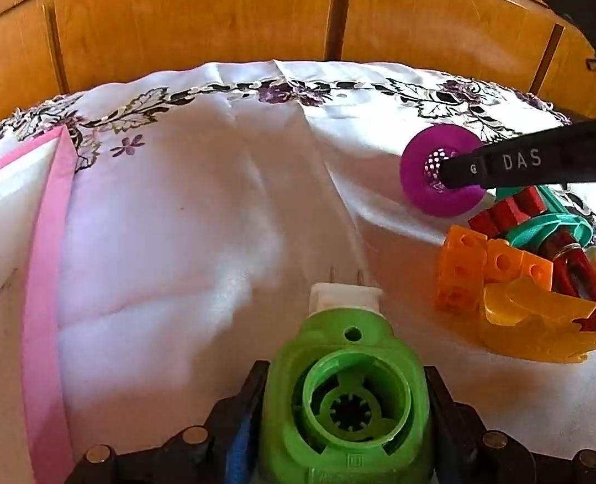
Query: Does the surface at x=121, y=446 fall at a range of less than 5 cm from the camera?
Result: No.
